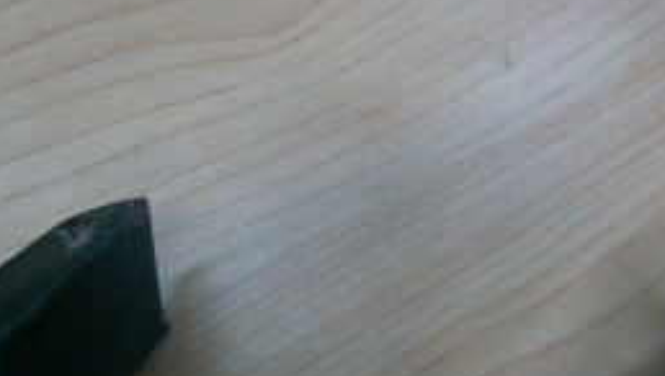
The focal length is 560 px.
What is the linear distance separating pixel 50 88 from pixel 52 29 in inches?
0.66

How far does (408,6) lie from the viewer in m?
0.128

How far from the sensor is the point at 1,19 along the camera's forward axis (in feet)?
0.434

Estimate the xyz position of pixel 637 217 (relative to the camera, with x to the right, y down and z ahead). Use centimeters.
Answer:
(5.7, 0.6, 10.1)

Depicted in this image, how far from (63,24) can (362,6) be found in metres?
0.067

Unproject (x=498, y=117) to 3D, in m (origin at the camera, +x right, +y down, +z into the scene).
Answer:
(0.034, -0.014, 0.113)

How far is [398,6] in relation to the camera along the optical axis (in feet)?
0.420

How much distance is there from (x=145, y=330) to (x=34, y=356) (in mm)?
24

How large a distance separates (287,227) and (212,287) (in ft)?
0.056

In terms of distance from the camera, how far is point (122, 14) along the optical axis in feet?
0.430

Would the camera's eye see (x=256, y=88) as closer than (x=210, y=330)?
No

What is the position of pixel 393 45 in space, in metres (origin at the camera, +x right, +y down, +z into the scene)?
(0.013, -0.031, 0.123)

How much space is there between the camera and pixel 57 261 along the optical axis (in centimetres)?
6.9

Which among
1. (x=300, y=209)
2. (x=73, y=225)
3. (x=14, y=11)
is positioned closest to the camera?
(x=73, y=225)

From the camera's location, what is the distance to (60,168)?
0.372 ft

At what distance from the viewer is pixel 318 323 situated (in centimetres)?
9.6

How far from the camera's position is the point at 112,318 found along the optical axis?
0.075 m

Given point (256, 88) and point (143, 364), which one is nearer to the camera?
point (143, 364)

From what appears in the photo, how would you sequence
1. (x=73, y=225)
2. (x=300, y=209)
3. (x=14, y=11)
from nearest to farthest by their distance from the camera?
1. (x=73, y=225)
2. (x=300, y=209)
3. (x=14, y=11)

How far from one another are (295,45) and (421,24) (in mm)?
28

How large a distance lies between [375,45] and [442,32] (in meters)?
0.015

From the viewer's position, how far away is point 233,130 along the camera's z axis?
0.115 meters

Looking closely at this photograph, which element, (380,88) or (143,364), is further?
(380,88)
